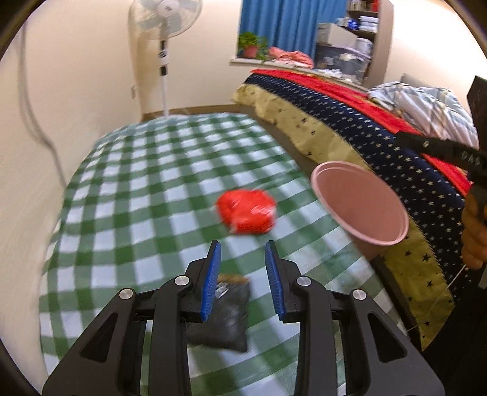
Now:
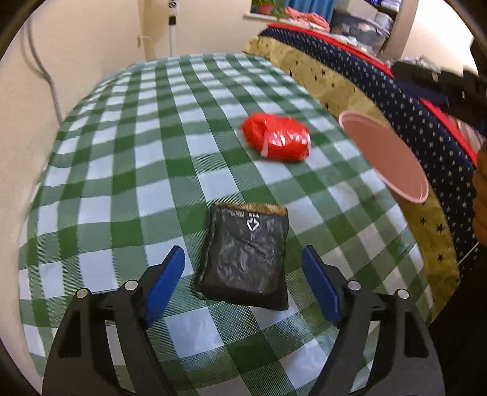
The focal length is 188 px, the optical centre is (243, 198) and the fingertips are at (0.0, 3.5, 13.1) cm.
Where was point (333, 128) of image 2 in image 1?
[303, 191]
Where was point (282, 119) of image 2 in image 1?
[251, 194]
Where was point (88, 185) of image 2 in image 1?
[96, 255]
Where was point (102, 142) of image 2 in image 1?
[103, 216]
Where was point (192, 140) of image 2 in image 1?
[176, 219]
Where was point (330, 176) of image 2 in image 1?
[293, 243]
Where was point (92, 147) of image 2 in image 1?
[95, 220]
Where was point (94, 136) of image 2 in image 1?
[95, 210]
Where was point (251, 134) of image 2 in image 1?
[224, 211]
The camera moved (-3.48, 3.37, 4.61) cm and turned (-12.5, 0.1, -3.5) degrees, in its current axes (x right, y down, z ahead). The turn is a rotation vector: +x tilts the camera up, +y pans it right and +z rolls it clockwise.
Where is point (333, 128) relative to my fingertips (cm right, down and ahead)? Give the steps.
In image 1: (303, 191)
Lens distortion: too large to triangulate
Depth: about 24.5 cm
Right of the camera: about 13.5 cm
Down from the camera: about -10.6 cm
Offset = (right, down, depth) - fingertips = (13.5, -10.6, 24.5) - (0.0, 3.5, 13.1) = (13.5, -14.1, 11.4) cm
Would closing now pinch that exact spot? no
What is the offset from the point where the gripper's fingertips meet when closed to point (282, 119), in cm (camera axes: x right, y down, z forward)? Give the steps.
In image 1: (251, 194)
Lens distortion: too large to triangulate
Depth: about 20.1 cm
Right of the camera: about 4.5 cm
Down from the camera: about -9.2 cm
Offset = (right, down, depth) - fingertips = (4.5, -9.2, 20.1) - (0.0, 3.5, 13.1) = (4.5, -12.7, 7.0) cm
Would closing now pinch that exact spot? no
